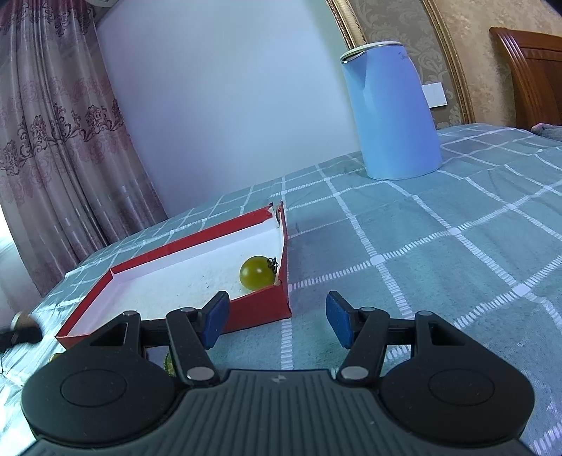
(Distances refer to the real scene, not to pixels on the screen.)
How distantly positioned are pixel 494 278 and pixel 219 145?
46.71 inches

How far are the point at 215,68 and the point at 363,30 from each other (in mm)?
650

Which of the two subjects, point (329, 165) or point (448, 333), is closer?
point (448, 333)

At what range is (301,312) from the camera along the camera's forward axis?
0.204m

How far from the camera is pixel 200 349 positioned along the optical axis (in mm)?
67

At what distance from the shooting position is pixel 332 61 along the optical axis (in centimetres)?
85.4

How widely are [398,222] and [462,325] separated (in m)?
0.160

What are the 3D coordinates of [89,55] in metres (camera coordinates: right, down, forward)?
(-1.095, -1.035, 0.956)

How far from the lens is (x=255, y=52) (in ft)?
2.992

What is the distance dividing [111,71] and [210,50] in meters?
0.669

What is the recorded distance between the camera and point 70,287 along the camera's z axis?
1.656 feet

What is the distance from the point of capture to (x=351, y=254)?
252 millimetres

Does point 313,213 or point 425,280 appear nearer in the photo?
point 425,280

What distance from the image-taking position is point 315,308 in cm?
20.3

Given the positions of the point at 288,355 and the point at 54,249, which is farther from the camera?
the point at 54,249

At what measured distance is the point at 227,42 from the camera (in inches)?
35.87

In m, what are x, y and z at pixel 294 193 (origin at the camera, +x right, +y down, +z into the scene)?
(0.031, -0.075, 0.491)

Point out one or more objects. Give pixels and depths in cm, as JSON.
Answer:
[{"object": "red tray", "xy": [260, 309], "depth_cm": 19.7}, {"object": "green fruit", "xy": [257, 273], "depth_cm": 23.2}]
